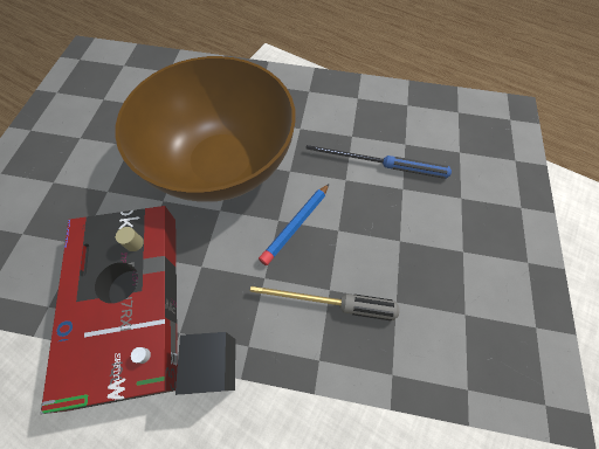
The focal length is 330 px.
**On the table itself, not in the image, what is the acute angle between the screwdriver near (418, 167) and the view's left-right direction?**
12 degrees

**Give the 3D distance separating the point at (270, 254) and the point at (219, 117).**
16.6 centimeters

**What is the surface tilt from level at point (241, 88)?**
64 degrees

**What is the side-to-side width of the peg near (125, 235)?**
1.4 centimeters

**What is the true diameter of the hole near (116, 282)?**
3.3 centimeters

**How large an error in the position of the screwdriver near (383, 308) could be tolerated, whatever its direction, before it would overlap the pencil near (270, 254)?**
2.0 centimeters

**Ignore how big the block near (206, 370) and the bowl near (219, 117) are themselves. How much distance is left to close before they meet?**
10.3 centimeters

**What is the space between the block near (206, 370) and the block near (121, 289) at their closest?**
1.2 centimeters

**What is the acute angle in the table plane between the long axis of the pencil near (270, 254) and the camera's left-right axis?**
53 degrees

